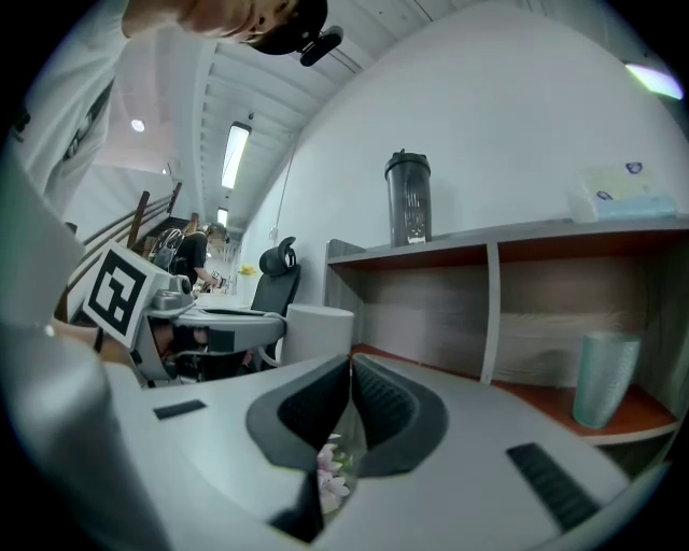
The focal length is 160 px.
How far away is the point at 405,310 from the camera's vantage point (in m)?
0.346

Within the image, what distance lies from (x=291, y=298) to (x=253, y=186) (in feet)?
8.952

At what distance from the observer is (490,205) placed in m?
0.231

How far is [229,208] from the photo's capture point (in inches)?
114.67

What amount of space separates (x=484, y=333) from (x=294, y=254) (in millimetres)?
796

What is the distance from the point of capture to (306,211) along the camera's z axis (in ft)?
2.706

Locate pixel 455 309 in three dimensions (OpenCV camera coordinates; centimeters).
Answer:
(20.1, 6.5, 26.8)

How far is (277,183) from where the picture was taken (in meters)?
1.595

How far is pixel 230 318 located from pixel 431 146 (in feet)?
1.734

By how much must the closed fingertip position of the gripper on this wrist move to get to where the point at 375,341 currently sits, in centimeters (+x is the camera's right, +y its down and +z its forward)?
(7.6, 11.6, 28.6)

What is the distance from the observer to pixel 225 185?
1.736m

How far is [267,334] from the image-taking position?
144 millimetres

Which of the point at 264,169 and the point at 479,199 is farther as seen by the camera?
the point at 264,169

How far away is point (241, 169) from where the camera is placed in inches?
75.04

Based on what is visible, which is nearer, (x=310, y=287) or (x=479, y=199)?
(x=479, y=199)

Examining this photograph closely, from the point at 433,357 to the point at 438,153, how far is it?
46.7 cm

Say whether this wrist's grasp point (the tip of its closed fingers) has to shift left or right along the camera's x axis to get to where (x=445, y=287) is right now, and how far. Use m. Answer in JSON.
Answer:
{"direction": "right", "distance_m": 0.195}

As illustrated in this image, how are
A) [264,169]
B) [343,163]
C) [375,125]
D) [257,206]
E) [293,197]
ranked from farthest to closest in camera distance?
[257,206], [264,169], [293,197], [343,163], [375,125]

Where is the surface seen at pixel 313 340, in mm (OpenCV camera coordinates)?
(-34, 65, 152)

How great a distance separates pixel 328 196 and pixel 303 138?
1.156 meters

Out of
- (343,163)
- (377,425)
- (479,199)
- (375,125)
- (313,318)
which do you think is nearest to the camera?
(377,425)

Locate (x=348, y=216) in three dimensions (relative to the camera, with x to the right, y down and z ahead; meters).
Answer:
(0.001, -0.200, 0.544)

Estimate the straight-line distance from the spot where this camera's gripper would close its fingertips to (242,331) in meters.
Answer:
0.088

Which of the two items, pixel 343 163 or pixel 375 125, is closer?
pixel 375 125

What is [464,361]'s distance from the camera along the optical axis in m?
0.238

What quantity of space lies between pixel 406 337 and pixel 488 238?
0.262m

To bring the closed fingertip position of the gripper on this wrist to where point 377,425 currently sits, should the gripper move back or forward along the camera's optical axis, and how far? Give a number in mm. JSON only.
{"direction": "back", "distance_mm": 36}
